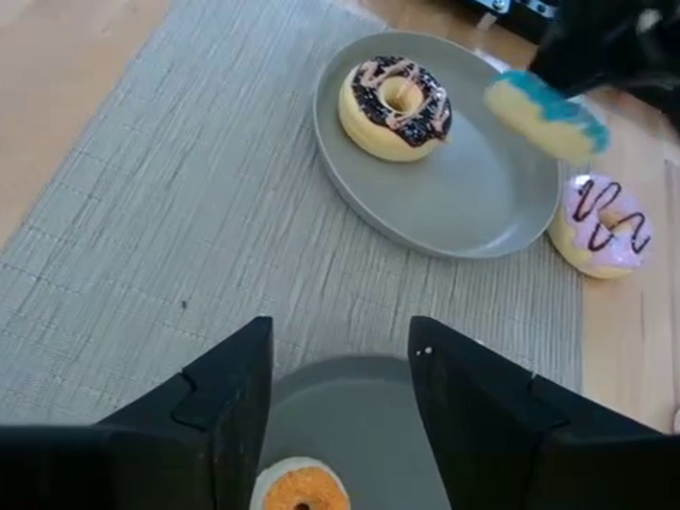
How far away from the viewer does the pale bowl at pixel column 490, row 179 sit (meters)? approx. 0.374 meters
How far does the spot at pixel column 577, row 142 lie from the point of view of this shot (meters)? approx. 0.272 meters
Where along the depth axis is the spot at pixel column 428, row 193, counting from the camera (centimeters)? approx. 34.8 centimeters
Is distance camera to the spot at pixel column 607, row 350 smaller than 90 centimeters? yes
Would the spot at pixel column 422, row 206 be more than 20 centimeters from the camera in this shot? yes
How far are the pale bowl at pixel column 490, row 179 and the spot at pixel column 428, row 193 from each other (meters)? approx. 0.061 meters
